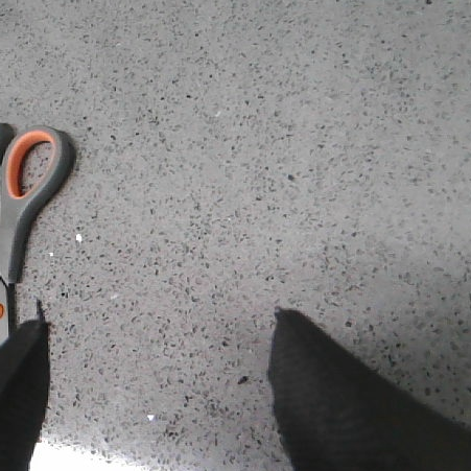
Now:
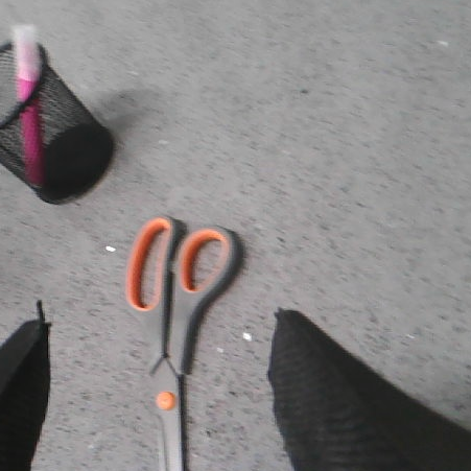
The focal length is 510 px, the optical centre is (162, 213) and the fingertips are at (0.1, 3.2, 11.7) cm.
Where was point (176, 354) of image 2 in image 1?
[3, 263]
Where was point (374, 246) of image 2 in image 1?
[200, 137]
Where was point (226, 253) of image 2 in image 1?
[56, 154]
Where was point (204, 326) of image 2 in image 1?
[34, 232]
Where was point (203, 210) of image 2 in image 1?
[31, 111]
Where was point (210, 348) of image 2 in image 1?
[41, 253]
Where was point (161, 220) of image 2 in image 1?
out of view
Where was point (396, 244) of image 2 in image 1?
[220, 133]
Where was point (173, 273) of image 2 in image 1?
[0, 180]
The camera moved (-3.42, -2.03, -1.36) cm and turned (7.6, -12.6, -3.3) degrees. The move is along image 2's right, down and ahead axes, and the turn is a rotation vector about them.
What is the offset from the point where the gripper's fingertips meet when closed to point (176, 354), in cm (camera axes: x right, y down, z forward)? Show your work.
Match in image 1: (3, 263)
Lens distortion: small
With the camera's turn undone = (3, 263) rotated by (-7.6, 12.6, 3.3) degrees = (114, 323)
Disparity in x = 114 - 176 = -62 px
Pixels from centre = 114 - 162 = -48 px
Depth = (focal length × move right - pixels from centre × move ahead) / disparity = (510 × (-3.42) - (-48) × (-1.36)) / (-62) = (-1744.2 - 65.28) / (-62) = -1809.48 / (-62) = 29.2 cm
Right of the camera = (x - centre x) × depth / focal length = (176 - 162) × 29.2 / 510 = 0.8 cm
Down from the camera = (y - centre y) × depth / focal length = (354 - 213) × 29.2 / 510 = 8.1 cm
From the fingertips = (right, down, depth) - fingertips = (0.8, 8.1, 29.2) - (0.1, 3.2, 11.7) = (0.7, 4.9, 17.5) cm
Is that point where the fingertips would close? no
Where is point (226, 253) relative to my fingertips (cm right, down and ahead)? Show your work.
Match in image 1: (56, 154)
Lens distortion: small
With the camera's turn undone = (56, 154) rotated by (-7.6, 12.6, 3.3) degrees = (172, 220)
Disparity in x = 172 - 226 = -54 px
Pixels from centre = 172 - 162 = 10 px
Depth = (focal length × move right - pixels from centre × move ahead) / disparity = (510 × (-3.42) - 10 × (-1.36)) / (-54) = (-1744.2 - (-13.6)) / (-54) = -1730.6 / (-54) = 32.0 cm
Right of the camera = (x - centre x) × depth / focal length = (226 - 162) × 32.0 / 510 = 4.0 cm
Down from the camera = (y - centre y) × depth / focal length = (253 - 213) × 32.0 / 510 = 2.5 cm
From the fingertips = (right, down, depth) - fingertips = (4.0, 2.5, 32.0) - (0.1, 3.2, 11.7) = (3.9, -0.7, 20.3) cm
Is that point where the fingertips would close? no
